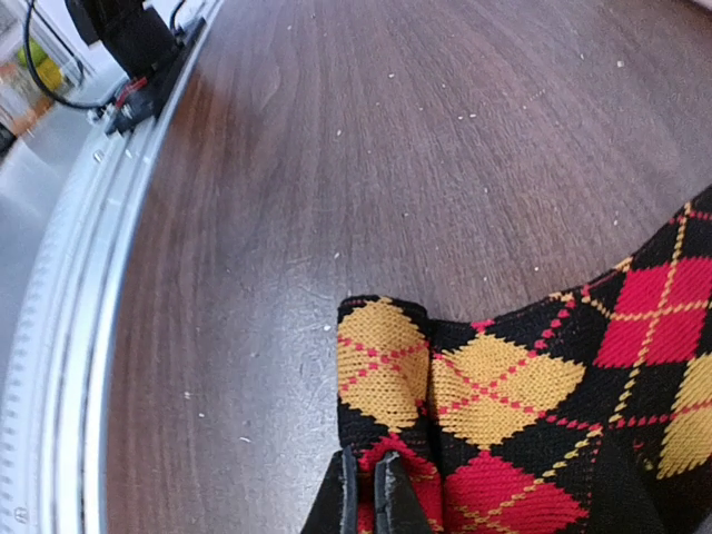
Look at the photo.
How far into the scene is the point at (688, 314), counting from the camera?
Approx. 3.2 inches
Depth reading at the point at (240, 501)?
Approx. 4.2 inches
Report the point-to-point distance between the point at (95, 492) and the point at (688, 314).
Approx. 9.6 inches
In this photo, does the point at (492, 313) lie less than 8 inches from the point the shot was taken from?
Yes
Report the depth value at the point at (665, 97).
Approx. 5.1 inches
